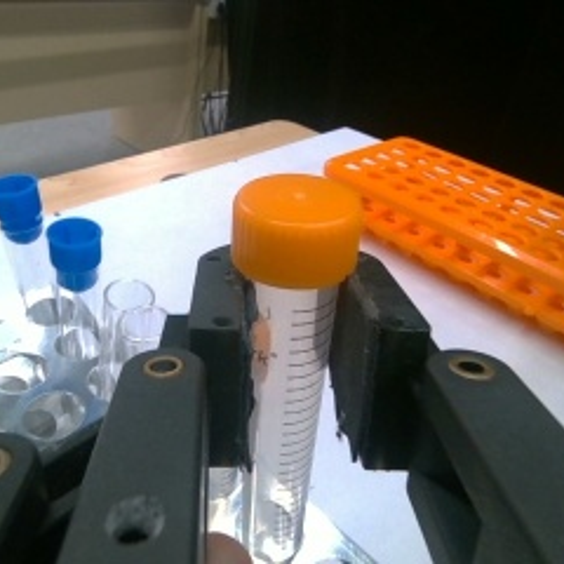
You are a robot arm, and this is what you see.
Q1. Suppose the picture is spun 180°: on which side of the orange-capped tube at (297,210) does the blue cap at (71,233) land, left or right?
A1. right

Q2. A vertical line sweeps across the photo from left to right. Which does it reach last, the orange-capped tube or the blue cap at (71,233)?
A2. the orange-capped tube

